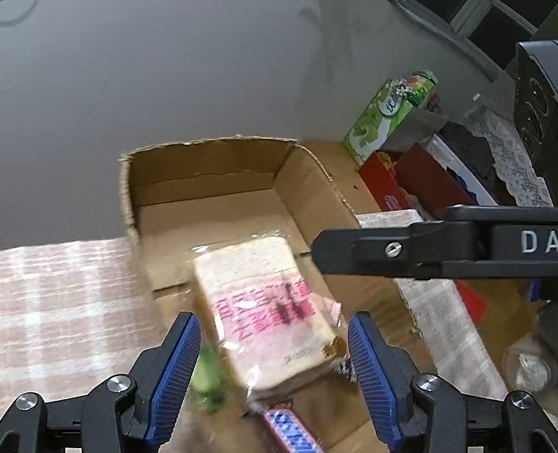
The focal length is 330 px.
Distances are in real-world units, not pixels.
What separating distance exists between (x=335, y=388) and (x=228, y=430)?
0.308ft

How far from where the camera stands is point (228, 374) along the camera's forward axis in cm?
19.3

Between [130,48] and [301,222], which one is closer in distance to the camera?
[301,222]

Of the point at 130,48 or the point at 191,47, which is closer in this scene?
the point at 130,48

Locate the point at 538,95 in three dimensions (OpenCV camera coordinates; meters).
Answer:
(0.116, -0.059, 0.105)

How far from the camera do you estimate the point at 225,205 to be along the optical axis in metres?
0.301

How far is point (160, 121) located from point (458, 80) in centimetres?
86.8

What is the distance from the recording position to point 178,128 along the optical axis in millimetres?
660

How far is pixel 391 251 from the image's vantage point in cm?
11.3

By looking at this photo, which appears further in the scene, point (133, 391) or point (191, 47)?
point (191, 47)

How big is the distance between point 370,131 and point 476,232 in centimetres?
83.2

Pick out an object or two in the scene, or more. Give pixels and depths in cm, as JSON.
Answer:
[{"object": "open cardboard box", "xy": [207, 169], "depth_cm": 27.9}, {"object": "green carton", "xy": [390, 113], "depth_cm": 78.3}]

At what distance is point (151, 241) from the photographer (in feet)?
0.815

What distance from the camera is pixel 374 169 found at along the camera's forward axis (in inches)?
32.82

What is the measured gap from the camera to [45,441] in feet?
0.170

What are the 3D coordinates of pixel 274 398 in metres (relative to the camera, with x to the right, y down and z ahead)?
(-0.002, 0.113, 0.197)

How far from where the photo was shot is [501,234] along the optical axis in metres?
0.079

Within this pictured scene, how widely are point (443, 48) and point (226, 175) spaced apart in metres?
0.778
